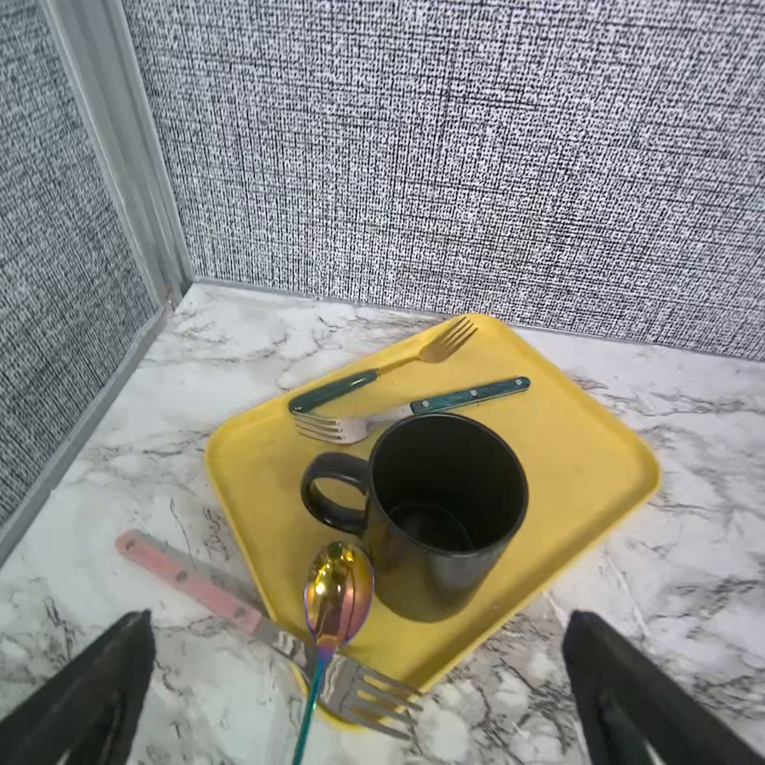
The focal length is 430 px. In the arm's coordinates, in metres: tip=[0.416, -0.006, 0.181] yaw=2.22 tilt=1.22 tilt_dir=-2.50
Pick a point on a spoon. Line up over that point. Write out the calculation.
Spoon: at (340, 585)
Going straight down, the gripper lands at: (343, 740)
Error right in the picture ≈ -0.003 m
Error up in the picture ≈ 0.061 m
Picture right, in the arm's axes = (cos(yaw), sin(yaw)) = (cos(2.22), sin(2.22)) = (-0.605, 0.797)
Picture up, in the arm's axes = (-sin(yaw), cos(yaw)) = (-0.797, -0.605)
Move = error right · picture right + error up · picture up = -0.003 · (-0.605, 0.797) + 0.061 · (-0.797, -0.605) = (-0.047, -0.039) m
Target = tip + move = (0.416, -0.006) + (-0.047, -0.039) = (0.369, -0.045) m
Distance to move = √((-0.047)² + (-0.039)²) = 0.061 m
Lined up before the move (within 0.02 m)? 0.061 ≥ 0.02, so no
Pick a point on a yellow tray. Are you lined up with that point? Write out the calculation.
Yellow tray: at (590, 466)
Going straight down, the gripper lands at: (343, 740)
Error right in the picture ≈ 0.188 m
Error up in the picture ≈ 0.157 m
Picture right, in the arm's axes = (cos(yaw), sin(yaw)) = (cos(2.22), sin(2.22)) = (-0.605, 0.797)
Picture up, in the arm's axes = (-sin(yaw), cos(yaw)) = (-0.797, -0.605)
Move = error right · picture right + error up · picture up = 0.188 · (-0.605, 0.797) + 0.157 · (-0.797, -0.605) = (-0.239, 0.055) m
Target = tip + move = (0.416, -0.006) + (-0.239, 0.055) = (0.177, 0.049) m
Distance to move = √((-0.239)² + 0.055²) = 0.245 m
Lined up (within 0.02 m)? 0.245 ≥ 0.02, so no
